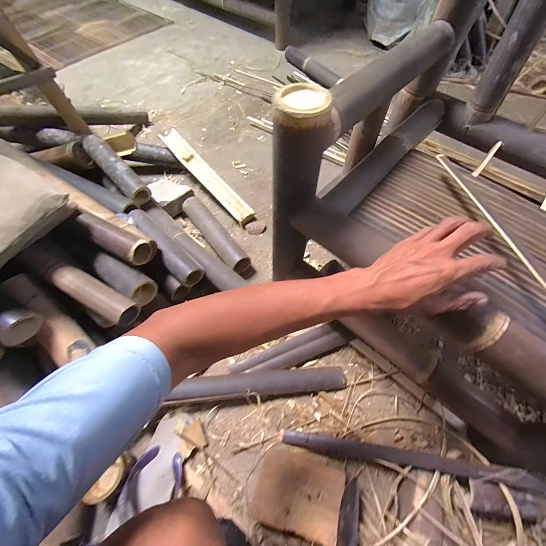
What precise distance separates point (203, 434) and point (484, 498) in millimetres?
531

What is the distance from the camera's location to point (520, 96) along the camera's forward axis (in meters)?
1.229

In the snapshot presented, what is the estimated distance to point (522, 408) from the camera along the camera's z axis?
0.590 meters

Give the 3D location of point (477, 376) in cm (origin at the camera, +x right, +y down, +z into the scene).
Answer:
(48.5, 24.5, 61.5)

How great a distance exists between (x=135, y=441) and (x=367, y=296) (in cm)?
56.8

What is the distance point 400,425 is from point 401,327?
23.4cm

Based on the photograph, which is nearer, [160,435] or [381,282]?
[381,282]

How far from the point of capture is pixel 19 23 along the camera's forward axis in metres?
1.434

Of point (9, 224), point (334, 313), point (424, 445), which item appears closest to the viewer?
point (334, 313)

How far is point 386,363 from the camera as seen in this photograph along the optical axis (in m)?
0.630

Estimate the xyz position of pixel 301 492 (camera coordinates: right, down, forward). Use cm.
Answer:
(5.4, 41.2, 48.8)

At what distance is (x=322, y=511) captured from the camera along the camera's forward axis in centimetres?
47.3

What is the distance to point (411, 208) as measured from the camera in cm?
46.3

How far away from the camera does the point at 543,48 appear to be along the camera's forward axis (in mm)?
1177

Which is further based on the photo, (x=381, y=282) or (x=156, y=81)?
(x=156, y=81)

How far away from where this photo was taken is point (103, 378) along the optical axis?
0.643 ft

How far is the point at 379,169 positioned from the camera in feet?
1.617

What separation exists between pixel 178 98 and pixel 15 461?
1415 millimetres

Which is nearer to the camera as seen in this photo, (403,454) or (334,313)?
(334,313)

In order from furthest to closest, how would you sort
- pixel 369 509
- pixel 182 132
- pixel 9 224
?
pixel 182 132, pixel 369 509, pixel 9 224

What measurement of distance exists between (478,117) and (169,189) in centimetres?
82.0

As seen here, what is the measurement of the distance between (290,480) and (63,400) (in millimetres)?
476

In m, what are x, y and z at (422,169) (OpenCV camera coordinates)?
(0.292, -0.203, 0.508)
